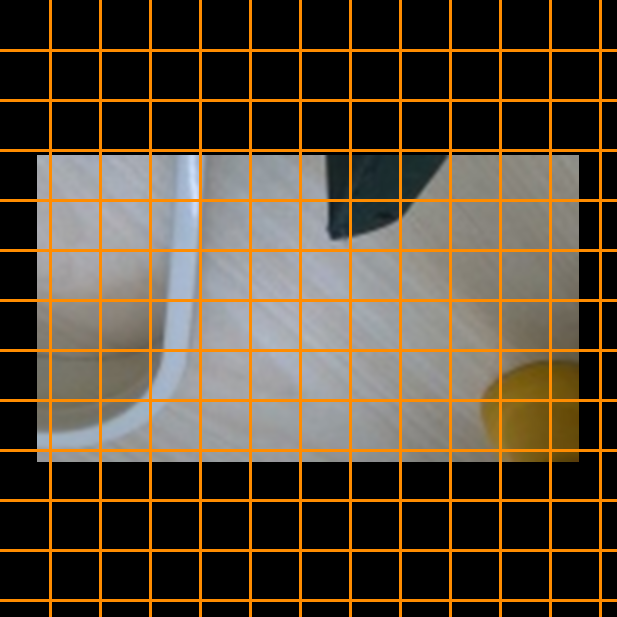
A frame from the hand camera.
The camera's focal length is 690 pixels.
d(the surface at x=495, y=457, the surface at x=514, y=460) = 0.030 m.
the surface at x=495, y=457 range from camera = 0.231 m.
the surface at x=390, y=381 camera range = 0.208 m.
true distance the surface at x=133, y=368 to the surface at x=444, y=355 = 0.087 m.
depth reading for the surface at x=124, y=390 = 0.180 m.
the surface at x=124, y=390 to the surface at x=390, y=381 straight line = 0.077 m.
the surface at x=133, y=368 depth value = 0.193 m.
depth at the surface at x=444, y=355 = 0.202 m.
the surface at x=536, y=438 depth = 0.196 m.
